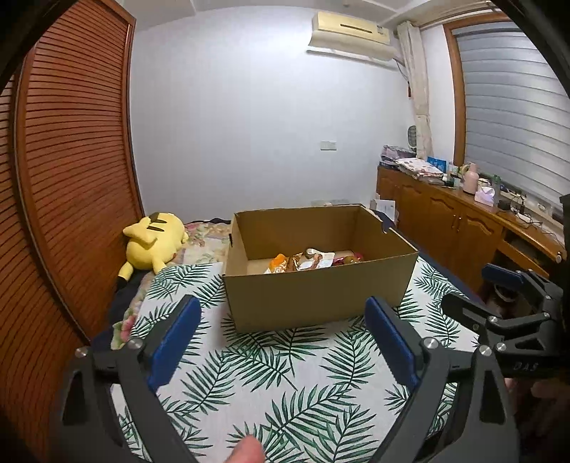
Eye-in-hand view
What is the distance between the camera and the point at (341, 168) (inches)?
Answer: around 84.0 inches
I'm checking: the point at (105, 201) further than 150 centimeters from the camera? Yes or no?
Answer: no
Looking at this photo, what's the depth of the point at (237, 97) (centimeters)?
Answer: around 164.6 centimeters
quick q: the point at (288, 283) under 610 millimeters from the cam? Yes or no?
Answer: yes
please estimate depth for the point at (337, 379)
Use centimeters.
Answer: around 24.9 centimeters
